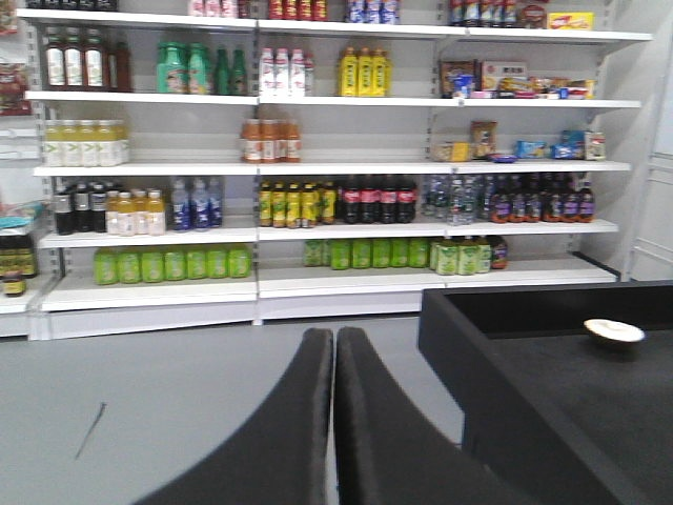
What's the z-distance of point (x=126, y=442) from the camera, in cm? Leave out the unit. 156.9
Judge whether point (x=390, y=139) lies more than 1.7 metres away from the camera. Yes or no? Yes
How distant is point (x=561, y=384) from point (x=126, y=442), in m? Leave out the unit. 1.342
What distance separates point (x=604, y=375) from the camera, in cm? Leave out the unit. 70.4
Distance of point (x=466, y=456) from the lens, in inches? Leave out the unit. 2.8
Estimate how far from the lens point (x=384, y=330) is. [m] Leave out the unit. 2.229
